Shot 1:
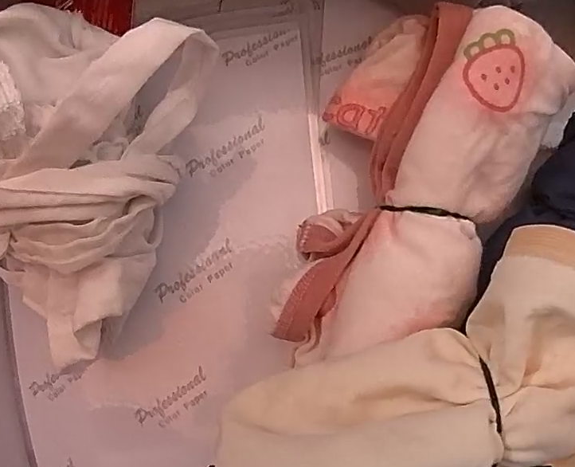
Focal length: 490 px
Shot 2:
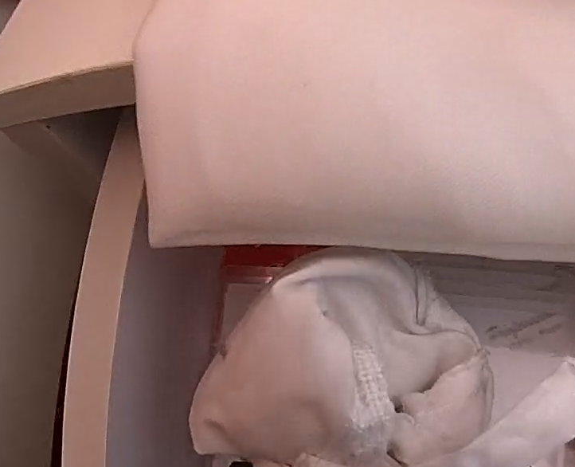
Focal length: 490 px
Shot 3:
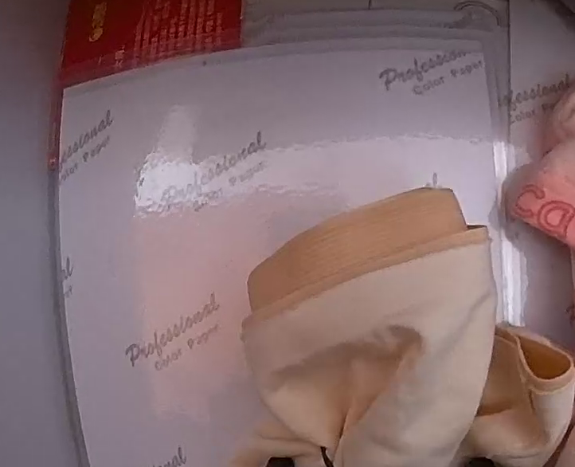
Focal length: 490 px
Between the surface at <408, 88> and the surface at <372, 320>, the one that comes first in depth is the surface at <372, 320>.
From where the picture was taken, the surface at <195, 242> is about 7.4 inches away.
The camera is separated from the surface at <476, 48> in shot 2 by 3.0 inches.
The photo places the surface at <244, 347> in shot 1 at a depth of 8.8 inches.
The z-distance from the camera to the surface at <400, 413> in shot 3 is 3.2 inches.
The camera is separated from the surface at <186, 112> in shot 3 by 7.6 inches.
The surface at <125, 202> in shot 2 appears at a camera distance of 5.5 inches.
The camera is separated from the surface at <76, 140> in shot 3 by 7.9 inches.
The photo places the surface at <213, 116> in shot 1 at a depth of 9.4 inches.
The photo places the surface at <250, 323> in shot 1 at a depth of 8.8 inches.
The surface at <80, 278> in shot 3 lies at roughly 7.7 inches from the camera.
